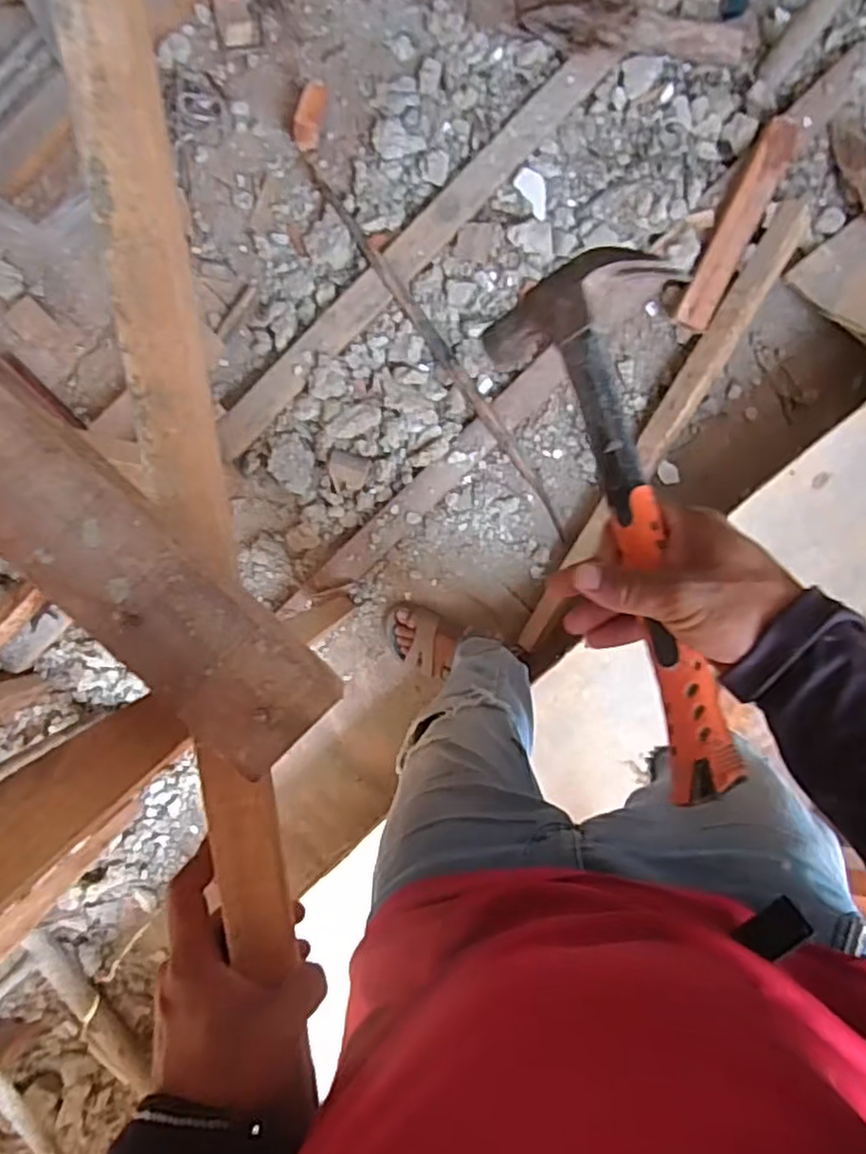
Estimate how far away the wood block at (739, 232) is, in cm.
111.9
